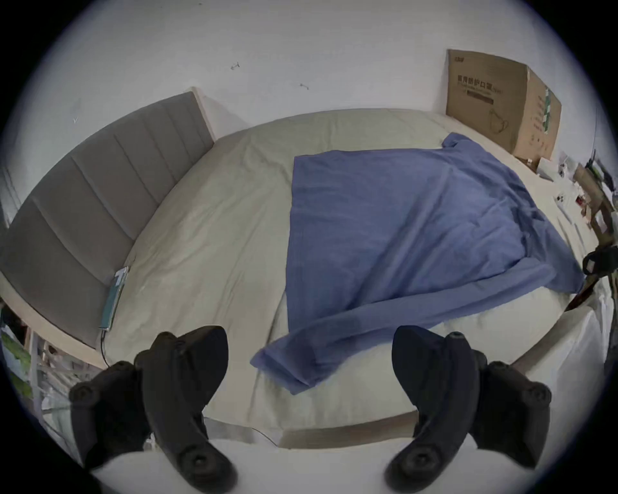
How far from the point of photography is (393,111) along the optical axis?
72.2 centimetres

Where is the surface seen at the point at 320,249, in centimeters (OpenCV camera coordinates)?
(1.5, 0.2, 24.1)

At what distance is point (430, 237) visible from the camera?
8.68 inches

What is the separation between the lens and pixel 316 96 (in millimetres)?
765

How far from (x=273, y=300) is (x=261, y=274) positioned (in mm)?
43

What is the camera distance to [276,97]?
0.759 metres

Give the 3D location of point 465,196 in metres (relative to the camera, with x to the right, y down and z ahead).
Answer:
(0.305, -0.100, 0.263)

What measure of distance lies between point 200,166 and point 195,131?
0.958 feet

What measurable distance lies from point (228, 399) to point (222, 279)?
15.7 centimetres

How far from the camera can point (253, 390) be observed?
0.140 m

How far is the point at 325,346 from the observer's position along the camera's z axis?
0.147 m

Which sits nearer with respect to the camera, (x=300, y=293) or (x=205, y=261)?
(x=300, y=293)

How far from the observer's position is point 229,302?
21.0 cm

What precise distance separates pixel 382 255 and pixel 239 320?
18.9 centimetres

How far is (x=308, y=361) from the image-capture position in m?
0.139

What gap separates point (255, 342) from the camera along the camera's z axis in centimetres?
17.4

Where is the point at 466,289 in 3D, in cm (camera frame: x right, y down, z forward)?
(16.9, 4.5, 14.6)

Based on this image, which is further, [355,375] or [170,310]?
[170,310]

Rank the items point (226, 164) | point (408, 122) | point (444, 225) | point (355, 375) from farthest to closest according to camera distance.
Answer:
point (408, 122)
point (226, 164)
point (444, 225)
point (355, 375)

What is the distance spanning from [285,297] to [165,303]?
7.99 inches

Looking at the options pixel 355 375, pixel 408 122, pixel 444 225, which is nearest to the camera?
pixel 355 375

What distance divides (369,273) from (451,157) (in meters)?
0.410

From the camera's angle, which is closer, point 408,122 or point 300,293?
point 300,293
